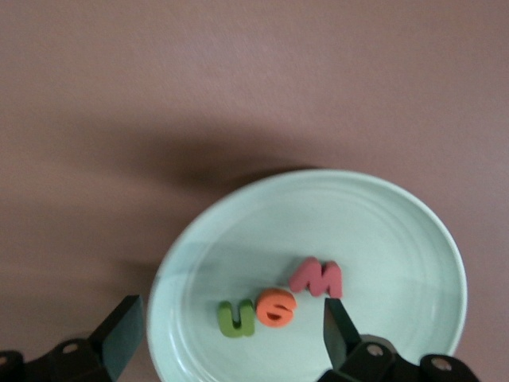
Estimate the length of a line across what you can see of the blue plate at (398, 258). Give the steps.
Actual size ~ 18.3 cm
Edges: (157, 276), (464, 276)
Apparent size = 464 - 157 = 307 px
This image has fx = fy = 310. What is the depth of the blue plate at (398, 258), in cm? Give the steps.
Depth = focal length * actual size / apparent size = 310 * 18.3 / 307 = 18.5 cm
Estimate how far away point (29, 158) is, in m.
0.179
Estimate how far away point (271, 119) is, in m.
0.182
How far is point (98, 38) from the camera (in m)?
0.166
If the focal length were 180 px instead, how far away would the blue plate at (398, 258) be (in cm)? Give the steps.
Depth = focal length * actual size / apparent size = 180 * 18.3 / 307 = 10.7 cm
